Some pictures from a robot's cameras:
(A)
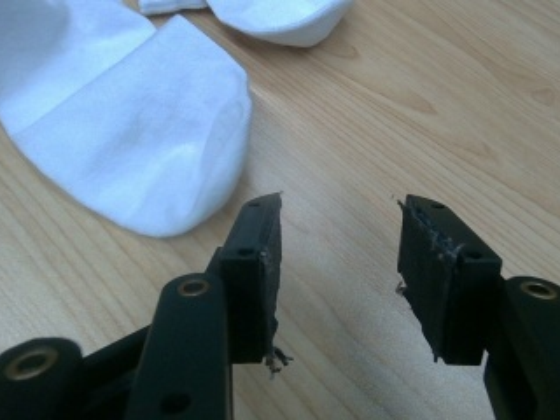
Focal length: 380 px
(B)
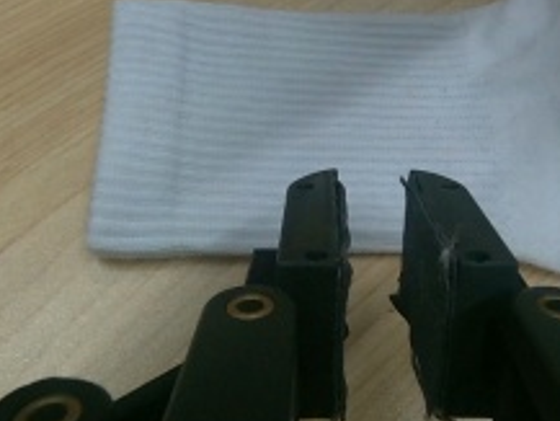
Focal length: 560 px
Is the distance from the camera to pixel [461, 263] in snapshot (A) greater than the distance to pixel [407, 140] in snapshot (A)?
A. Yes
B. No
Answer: B
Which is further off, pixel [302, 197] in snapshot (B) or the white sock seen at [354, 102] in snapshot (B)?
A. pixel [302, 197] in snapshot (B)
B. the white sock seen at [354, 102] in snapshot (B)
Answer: B
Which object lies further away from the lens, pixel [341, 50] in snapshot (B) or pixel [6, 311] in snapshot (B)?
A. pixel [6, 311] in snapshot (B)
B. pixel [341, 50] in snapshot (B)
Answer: B
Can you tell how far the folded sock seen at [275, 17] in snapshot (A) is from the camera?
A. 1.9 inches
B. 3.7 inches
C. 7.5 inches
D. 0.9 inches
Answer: C
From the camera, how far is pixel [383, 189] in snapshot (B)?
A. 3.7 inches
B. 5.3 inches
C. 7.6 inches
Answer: B
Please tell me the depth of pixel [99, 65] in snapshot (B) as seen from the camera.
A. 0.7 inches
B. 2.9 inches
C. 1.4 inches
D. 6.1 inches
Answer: D
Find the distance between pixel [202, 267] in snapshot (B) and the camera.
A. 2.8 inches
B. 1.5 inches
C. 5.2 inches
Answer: C
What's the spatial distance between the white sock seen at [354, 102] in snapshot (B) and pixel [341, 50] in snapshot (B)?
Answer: 0.7 inches.
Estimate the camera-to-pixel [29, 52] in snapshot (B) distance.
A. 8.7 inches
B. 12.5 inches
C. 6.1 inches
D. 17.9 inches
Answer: C
